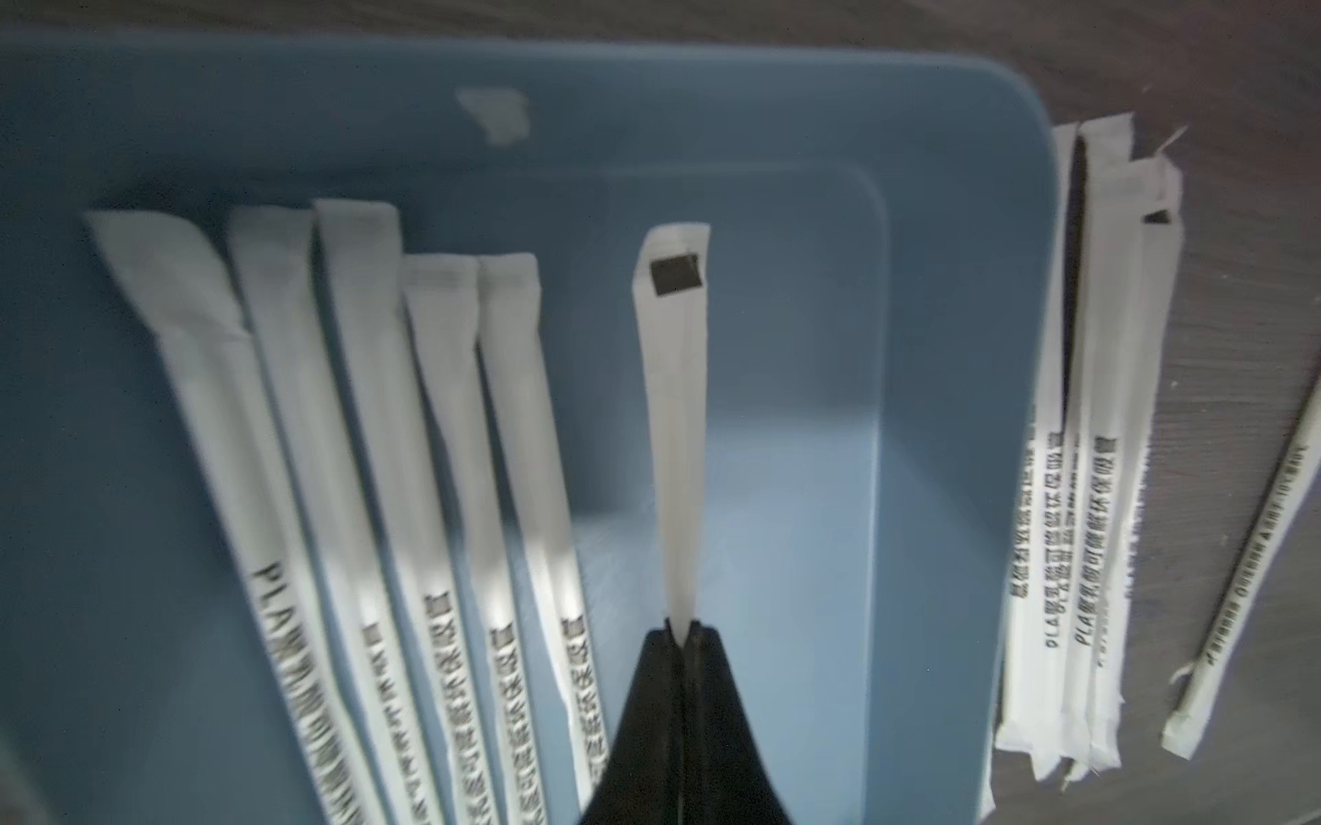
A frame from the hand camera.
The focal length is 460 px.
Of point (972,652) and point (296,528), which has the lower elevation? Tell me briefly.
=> The one that's lower is point (296,528).
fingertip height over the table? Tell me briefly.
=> To bring its tips level with the table, the hand must descend 1.2 in.
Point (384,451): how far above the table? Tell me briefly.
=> Measured up from the table, point (384,451) is at 0.0 in.
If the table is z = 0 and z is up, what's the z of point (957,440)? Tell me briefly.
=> Measured up from the table, point (957,440) is at 0.9 in.
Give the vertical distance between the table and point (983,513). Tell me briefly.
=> Relative to the table, the height of point (983,513) is 1.2 in.
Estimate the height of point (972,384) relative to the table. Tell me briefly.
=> Point (972,384) is 1.0 in above the table.
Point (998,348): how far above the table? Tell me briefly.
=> Measured up from the table, point (998,348) is at 1.2 in.
